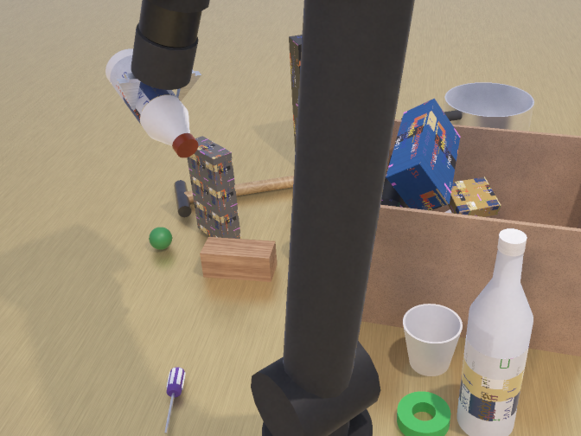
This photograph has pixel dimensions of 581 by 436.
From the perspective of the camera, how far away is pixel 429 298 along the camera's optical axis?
1.019 metres

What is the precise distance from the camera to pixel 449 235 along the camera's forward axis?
37.33 inches

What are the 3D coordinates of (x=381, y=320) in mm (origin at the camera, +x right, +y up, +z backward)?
(146, -164, -1071)

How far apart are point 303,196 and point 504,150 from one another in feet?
2.203

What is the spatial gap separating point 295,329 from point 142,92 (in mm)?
378

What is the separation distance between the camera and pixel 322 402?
776mm

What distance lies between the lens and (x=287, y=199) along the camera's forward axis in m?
1.417

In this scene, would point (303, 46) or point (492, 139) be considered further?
point (492, 139)

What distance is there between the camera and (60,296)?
1.185m

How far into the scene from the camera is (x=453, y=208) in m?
1.056

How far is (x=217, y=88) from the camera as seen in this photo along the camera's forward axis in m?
1.956

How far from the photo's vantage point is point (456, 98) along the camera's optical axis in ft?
5.263

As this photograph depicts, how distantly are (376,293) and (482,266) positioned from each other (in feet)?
0.566

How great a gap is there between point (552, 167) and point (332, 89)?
2.487 ft

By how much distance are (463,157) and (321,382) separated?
0.595m

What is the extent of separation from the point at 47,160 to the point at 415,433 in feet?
3.703

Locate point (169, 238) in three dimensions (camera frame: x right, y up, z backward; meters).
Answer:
(-0.225, -0.038, -1.269)

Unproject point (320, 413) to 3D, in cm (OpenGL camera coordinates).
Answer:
(3.4, -22.4, -77.2)

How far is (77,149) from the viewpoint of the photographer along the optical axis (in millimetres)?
1667
